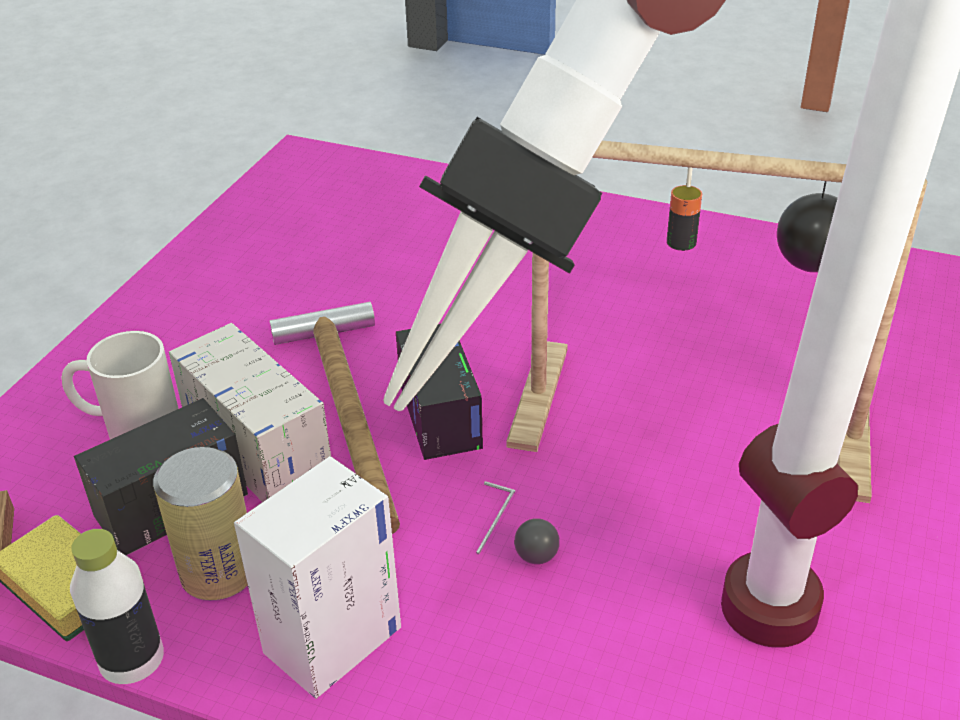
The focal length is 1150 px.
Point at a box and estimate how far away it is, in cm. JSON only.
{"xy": [321, 574], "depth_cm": 82.3}
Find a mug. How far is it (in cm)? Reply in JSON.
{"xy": [129, 391], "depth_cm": 105.7}
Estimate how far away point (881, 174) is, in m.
0.674
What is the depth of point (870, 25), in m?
3.960
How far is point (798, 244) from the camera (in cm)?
94.7
